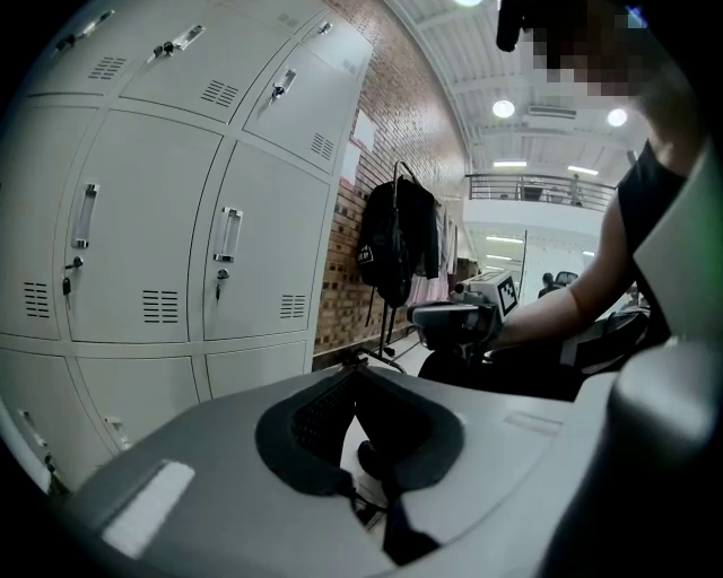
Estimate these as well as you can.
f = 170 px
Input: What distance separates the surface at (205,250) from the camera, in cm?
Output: 26.7 centimetres
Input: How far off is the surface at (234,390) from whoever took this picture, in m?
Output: 0.338 metres
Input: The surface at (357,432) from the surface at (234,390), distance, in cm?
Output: 71.3 centimetres
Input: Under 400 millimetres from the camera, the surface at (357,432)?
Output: no
